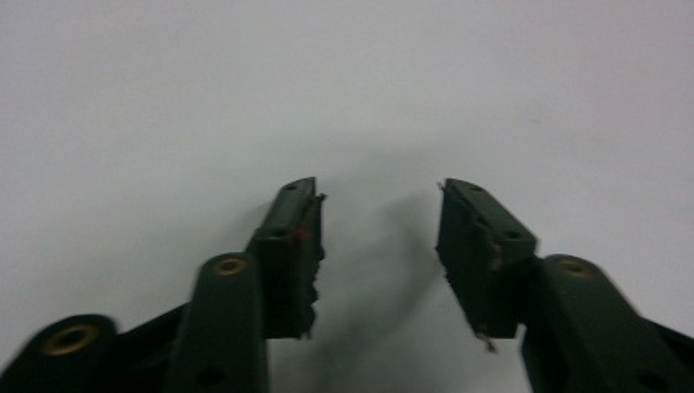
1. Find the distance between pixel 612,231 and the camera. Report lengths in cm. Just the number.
12
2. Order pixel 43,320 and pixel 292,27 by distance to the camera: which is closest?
pixel 43,320
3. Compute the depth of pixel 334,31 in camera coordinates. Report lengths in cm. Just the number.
16
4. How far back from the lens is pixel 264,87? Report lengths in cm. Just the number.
14
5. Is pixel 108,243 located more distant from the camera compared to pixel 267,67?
No
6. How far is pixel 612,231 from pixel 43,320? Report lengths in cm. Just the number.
18
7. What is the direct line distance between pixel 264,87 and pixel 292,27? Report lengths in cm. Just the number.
4
